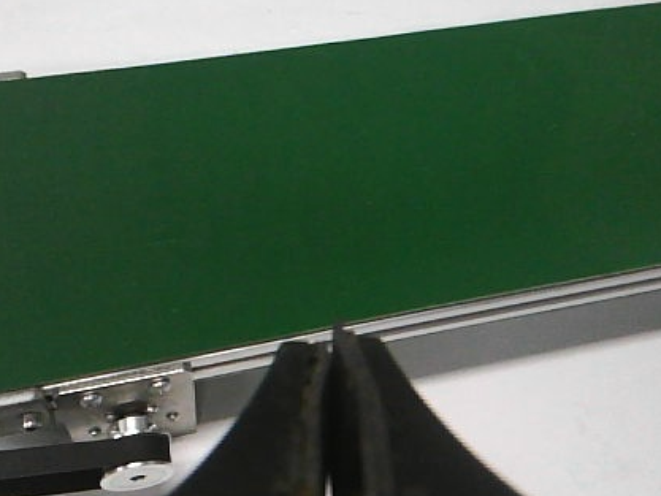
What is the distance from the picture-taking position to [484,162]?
35.0 cm

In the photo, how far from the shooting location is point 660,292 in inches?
13.95

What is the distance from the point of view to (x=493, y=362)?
374 millimetres

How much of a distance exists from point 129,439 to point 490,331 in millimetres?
158

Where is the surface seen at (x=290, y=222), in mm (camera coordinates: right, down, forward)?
(-17, -11, 325)

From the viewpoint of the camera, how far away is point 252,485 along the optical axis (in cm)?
7.7

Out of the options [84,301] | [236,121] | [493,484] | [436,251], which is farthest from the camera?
[236,121]

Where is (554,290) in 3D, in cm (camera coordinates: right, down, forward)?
(9.2, 1.7, 32.1)

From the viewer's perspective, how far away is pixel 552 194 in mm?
343

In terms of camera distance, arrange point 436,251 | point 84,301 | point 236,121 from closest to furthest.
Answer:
point 84,301
point 436,251
point 236,121

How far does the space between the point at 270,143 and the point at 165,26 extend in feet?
0.573

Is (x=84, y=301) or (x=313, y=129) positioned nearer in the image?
(x=84, y=301)

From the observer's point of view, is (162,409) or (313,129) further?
(313,129)

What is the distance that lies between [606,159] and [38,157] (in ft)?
0.827

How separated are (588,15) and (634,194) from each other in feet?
0.371

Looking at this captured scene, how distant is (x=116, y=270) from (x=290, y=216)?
74mm

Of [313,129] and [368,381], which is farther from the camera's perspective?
[313,129]

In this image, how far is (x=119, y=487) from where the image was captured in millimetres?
306

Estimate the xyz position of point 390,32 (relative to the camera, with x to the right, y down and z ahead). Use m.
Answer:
(0.038, -0.137, 0.490)

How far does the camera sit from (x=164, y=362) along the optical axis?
29.0 cm

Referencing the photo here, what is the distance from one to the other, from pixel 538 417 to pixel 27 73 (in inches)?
13.10

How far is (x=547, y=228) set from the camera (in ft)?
1.095

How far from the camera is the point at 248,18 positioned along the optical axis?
485 millimetres
